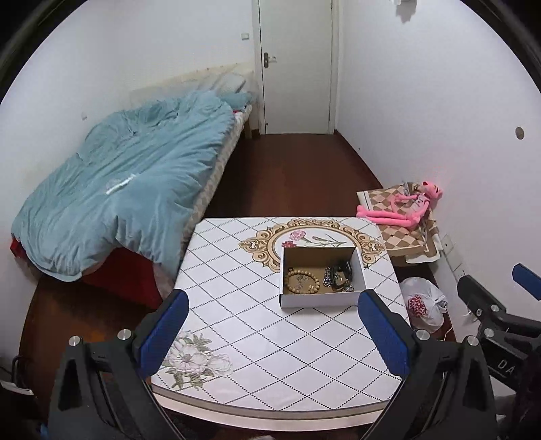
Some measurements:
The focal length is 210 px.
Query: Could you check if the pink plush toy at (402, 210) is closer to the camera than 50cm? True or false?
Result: false
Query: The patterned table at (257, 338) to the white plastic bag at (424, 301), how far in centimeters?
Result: 70.6cm
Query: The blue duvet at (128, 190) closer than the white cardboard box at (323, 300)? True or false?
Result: false
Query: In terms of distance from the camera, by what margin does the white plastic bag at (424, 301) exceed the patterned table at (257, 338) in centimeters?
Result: 25.9cm
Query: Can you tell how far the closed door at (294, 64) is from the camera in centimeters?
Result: 170.7cm
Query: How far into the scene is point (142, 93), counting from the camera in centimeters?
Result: 169.0cm
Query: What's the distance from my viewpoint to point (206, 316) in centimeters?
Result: 41.6cm
